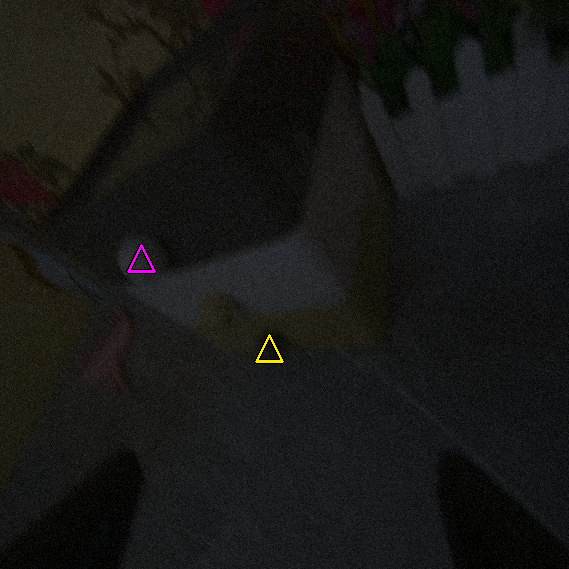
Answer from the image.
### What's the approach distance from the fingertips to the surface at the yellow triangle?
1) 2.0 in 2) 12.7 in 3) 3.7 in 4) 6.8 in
4) 6.8 in

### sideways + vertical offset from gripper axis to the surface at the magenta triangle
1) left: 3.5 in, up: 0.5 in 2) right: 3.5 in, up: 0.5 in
1) left: 3.5 in, up: 0.5 in

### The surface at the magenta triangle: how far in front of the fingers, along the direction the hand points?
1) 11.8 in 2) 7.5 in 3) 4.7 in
3) 4.7 in

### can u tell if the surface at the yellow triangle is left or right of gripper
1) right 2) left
2) left

